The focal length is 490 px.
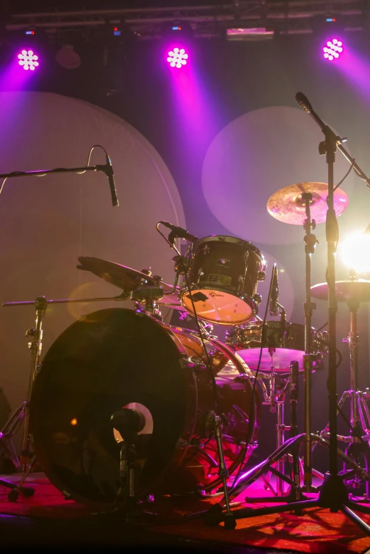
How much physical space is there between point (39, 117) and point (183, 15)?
6.63ft

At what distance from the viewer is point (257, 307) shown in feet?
10.6

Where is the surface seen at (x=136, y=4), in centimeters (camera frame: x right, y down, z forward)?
(-53, -300, 544)

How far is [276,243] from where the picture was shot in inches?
214

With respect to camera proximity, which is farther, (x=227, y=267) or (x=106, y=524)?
(x=227, y=267)

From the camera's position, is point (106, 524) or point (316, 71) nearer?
point (106, 524)

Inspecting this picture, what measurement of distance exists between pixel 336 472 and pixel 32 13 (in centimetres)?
563

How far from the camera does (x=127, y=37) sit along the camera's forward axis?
18.6ft

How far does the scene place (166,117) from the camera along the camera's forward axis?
585cm

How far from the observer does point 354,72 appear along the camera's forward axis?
5680 mm

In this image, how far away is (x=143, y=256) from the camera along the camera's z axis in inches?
216

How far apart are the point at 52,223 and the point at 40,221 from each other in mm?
133

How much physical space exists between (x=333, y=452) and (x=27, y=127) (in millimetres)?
5045

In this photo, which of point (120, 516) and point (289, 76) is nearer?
point (120, 516)

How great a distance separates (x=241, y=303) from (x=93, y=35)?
4203mm

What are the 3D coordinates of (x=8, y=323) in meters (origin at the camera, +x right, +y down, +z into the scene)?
(-1.90, 0.51, 5.35)

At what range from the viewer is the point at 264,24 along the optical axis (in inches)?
216

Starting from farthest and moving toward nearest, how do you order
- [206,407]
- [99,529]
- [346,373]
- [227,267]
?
[346,373] > [227,267] > [206,407] > [99,529]

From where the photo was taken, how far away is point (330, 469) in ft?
7.36

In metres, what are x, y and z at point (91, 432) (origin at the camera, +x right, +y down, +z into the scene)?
(-0.53, 0.88, 2.81)

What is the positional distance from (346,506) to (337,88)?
4.86m

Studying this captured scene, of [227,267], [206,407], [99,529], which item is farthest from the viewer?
[227,267]

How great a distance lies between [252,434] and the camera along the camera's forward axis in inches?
122
